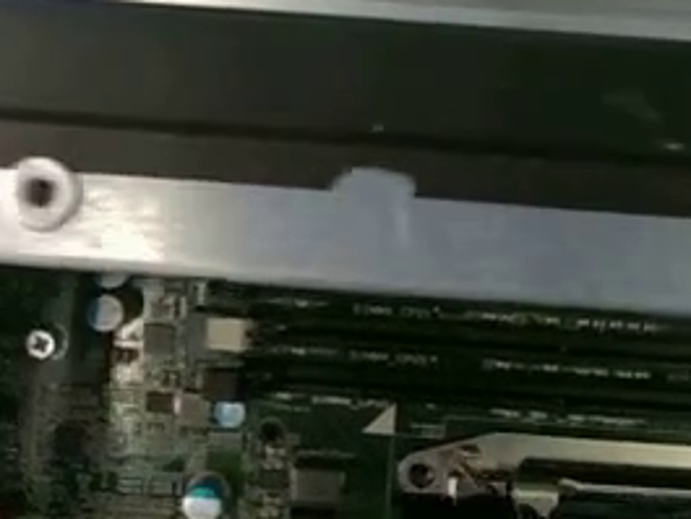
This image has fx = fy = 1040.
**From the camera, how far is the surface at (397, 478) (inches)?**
9 inches

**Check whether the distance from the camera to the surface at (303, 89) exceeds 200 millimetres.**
no

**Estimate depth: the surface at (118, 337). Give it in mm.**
224 millimetres

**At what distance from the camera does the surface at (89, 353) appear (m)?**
0.23 metres

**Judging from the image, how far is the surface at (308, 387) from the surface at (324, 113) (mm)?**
155 millimetres

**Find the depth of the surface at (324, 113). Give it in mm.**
69 millimetres

